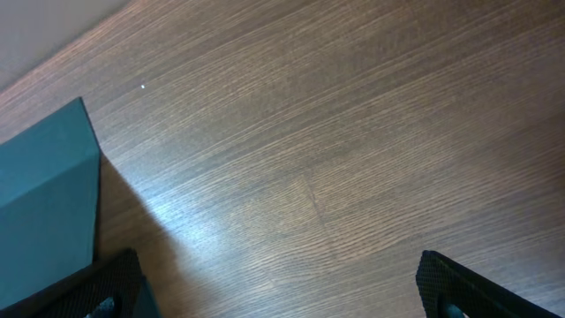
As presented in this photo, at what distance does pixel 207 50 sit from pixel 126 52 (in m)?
0.110

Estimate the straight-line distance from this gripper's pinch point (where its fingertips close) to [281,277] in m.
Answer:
0.230

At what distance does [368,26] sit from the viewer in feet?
0.968

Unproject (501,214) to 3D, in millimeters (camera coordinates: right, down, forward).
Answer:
(207, 52, 264)

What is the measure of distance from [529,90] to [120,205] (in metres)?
0.452

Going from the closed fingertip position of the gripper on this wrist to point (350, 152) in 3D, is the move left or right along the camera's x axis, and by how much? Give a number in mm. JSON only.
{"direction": "right", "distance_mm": 72}

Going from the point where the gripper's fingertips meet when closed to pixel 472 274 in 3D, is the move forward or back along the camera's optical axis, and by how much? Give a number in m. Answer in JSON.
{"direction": "back", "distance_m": 0.021}

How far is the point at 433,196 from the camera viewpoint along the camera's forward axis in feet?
0.909

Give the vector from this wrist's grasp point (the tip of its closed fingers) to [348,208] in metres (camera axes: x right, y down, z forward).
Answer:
(0.070, 0.017, 0.199)

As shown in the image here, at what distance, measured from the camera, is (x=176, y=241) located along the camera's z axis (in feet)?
1.091

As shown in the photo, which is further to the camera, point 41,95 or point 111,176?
point 41,95

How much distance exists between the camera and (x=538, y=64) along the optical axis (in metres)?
0.262

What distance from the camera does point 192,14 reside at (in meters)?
0.337

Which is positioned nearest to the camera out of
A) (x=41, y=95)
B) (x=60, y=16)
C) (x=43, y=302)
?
(x=43, y=302)

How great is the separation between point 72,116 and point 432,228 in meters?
0.443

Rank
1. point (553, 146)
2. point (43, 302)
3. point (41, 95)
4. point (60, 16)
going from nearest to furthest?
1. point (43, 302)
2. point (553, 146)
3. point (60, 16)
4. point (41, 95)

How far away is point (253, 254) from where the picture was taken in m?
0.312

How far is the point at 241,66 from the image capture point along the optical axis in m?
0.322

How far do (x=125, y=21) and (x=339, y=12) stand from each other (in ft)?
0.861

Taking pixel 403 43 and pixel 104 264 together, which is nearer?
pixel 104 264

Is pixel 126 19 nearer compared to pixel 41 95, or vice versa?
pixel 126 19

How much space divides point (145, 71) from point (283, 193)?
0.226m

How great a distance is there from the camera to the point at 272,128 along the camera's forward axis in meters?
0.313

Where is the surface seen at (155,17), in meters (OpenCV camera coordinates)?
(-0.152, -0.172, 0.347)

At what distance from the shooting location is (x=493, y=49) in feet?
0.886

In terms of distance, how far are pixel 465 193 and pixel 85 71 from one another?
46.2 cm

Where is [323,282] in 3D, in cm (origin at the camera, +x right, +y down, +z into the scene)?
(4.5, 12.9, 29.6)
